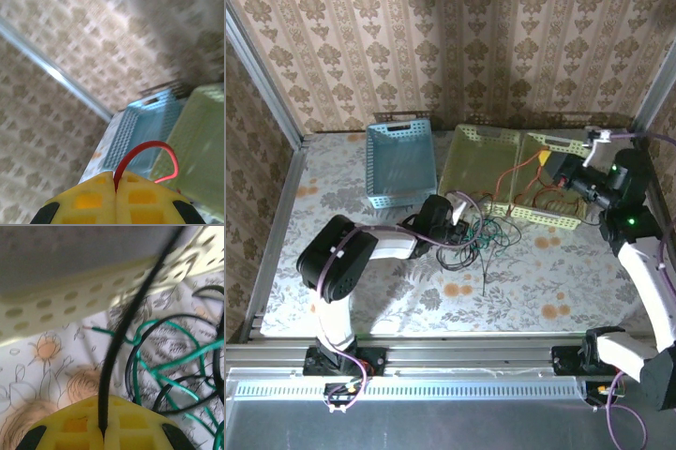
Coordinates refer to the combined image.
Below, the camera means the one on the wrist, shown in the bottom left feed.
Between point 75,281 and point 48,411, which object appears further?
point 48,411

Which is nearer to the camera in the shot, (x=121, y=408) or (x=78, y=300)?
(x=121, y=408)

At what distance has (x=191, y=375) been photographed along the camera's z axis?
13.8 centimetres

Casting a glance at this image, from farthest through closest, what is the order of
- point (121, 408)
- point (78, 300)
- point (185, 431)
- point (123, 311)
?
point (123, 311)
point (185, 431)
point (78, 300)
point (121, 408)

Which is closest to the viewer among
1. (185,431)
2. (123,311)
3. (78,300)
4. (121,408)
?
(121,408)

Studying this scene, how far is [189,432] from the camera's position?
123mm

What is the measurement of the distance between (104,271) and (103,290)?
20 millimetres

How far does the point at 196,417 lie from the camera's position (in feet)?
0.42

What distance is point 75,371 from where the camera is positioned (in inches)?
4.74

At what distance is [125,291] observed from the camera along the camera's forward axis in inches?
4.84

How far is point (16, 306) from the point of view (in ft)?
0.26

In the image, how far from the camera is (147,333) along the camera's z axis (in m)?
0.14

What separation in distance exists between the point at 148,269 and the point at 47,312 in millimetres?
62

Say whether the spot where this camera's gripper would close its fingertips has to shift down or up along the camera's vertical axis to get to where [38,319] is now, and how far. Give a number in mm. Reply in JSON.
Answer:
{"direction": "up", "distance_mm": 45}

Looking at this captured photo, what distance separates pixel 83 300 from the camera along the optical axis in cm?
10.6

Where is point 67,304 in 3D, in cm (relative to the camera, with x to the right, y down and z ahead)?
(-2.5, -1.9, 10.2)

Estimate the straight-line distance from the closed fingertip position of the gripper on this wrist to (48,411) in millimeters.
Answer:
38

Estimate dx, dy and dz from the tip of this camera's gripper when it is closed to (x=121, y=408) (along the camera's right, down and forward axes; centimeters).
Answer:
(0.8, -0.5, -1.8)

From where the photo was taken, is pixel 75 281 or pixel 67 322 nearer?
pixel 75 281

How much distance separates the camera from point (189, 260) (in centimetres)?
13.2

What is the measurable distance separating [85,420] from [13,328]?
64mm

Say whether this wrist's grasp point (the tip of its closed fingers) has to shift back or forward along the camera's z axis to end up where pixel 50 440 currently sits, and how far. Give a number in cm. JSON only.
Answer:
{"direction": "back", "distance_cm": 3.9}

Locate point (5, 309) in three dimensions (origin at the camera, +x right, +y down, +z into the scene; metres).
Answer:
(-0.048, -0.013, 0.078)

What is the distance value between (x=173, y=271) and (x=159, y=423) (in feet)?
0.35

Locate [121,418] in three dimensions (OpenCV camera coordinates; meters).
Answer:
(0.003, 0.031, 0.071)

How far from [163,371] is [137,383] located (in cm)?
2.4

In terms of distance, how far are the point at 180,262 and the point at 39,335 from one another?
0.356 feet
